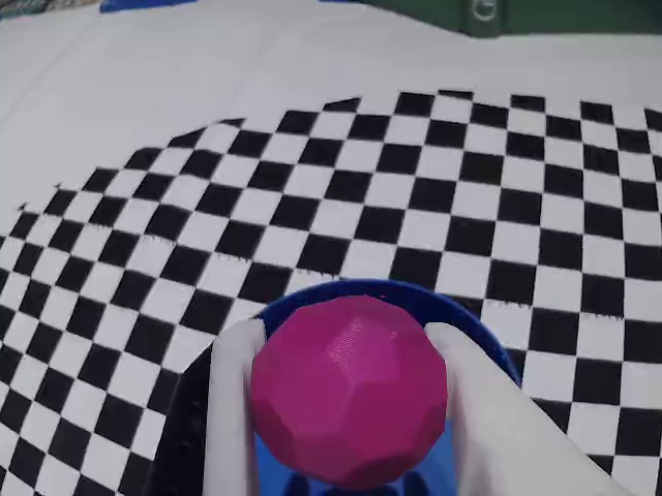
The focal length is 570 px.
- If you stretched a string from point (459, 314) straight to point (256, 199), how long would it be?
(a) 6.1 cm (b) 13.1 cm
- (b)
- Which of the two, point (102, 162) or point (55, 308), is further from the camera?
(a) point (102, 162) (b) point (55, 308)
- (a)
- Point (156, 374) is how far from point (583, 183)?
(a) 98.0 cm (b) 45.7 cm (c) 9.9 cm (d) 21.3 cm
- (d)
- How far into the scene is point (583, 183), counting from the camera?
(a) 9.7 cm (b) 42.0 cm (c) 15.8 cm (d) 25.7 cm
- (d)
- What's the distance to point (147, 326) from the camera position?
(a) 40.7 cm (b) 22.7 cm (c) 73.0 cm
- (b)
